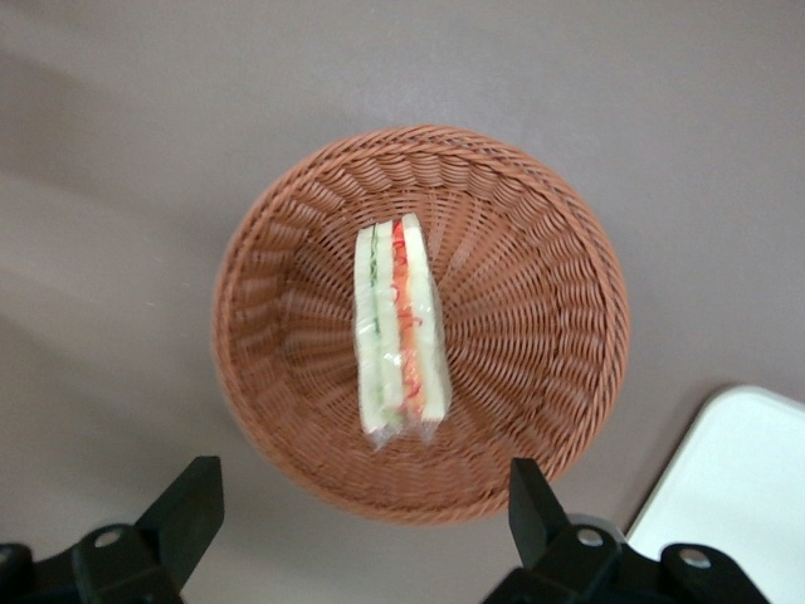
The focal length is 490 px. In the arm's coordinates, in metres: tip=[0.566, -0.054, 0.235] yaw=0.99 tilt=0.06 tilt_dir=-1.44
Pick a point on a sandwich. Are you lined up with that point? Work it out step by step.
Sandwich: at (401, 329)
Going straight down, the gripper lands at: (393, 355)
Error right in the image ≈ 0.004 m
Error up in the image ≈ 0.012 m
Image right, in the arm's axes = (cos(yaw), sin(yaw)) = (cos(0.99), sin(0.99)) = (0.549, 0.836)
Image up, in the arm's axes = (-sin(yaw), cos(yaw)) = (-0.836, 0.549)
Move = error right * image right + error up * image up = 0.004 * (0.549, 0.836) + 0.012 * (-0.836, 0.549) = (-0.008, 0.010) m
New position = tip + move = (0.566, -0.054) + (-0.008, 0.010) = (0.558, -0.044) m
Distance to move = sqrt((-0.008)^2 + 0.010^2) = 0.013 m
Lined up (within 0.02 m)? 0.013 < 0.02, so yes
